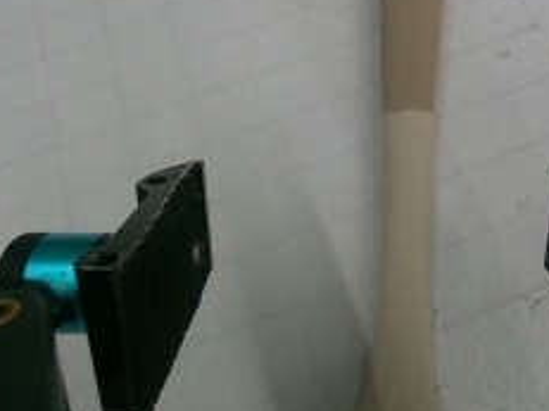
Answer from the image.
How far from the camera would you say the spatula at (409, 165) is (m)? That's 0.151 m.
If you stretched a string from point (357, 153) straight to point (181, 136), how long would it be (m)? It's about 0.058 m.
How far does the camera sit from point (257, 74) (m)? I'd say 0.174 m.
